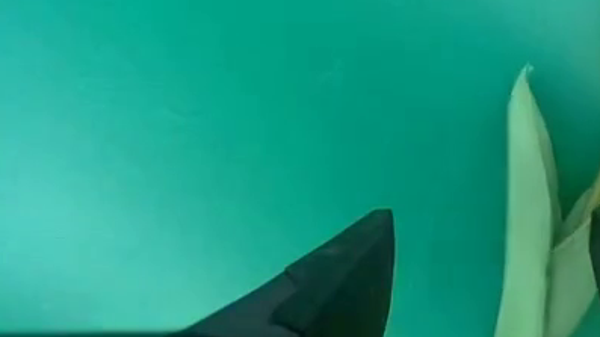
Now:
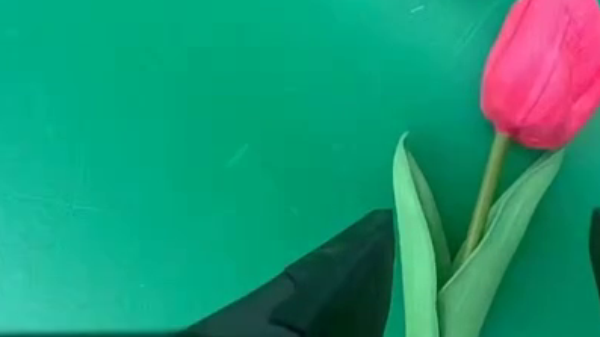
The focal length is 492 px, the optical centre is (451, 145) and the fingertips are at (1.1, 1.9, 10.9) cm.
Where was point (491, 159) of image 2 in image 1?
out of view
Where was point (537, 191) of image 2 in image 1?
out of view
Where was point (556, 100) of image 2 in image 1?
out of view
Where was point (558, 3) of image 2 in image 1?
out of view
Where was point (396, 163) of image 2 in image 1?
[514, 101]
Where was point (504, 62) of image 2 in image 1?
out of view
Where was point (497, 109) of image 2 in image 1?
out of view
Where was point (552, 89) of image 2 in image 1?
out of view
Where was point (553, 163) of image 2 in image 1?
out of view
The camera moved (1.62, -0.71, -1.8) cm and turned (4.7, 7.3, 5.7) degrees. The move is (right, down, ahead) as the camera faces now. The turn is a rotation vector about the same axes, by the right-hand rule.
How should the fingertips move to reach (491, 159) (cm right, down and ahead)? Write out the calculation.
Same point in image 1: out of view, so can't triangulate
Depth ~ 14.2 cm
Right of the camera = (x - centre x) * depth / focal length = (491 - 451) * 14.2 / 492 = 1.2 cm
Down from the camera = (y - centre y) * depth / focal length = (159 - 145) * 14.2 / 492 = 0.4 cm
From the fingertips = (right, down, depth) - fingertips = (1.2, 0.4, 14.2) - (1.1, 1.9, 10.9) = (0.1, -1.5, 3.3) cm
Between the fingers? no
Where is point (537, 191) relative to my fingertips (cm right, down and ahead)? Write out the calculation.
Same point in image 1: out of view, so can't triangulate
Depth ~ 14.1 cm
Right of the camera = (x - centre x) * depth / focal length = (537 - 451) * 14.1 / 492 = 2.5 cm
Down from the camera = (y - centre y) * depth / focal length = (191 - 145) * 14.1 / 492 = 1.3 cm
From the fingertips = (right, down, depth) - fingertips = (2.5, 1.3, 14.1) - (1.1, 1.9, 10.9) = (1.4, -0.6, 3.2) cm
Between the fingers? no
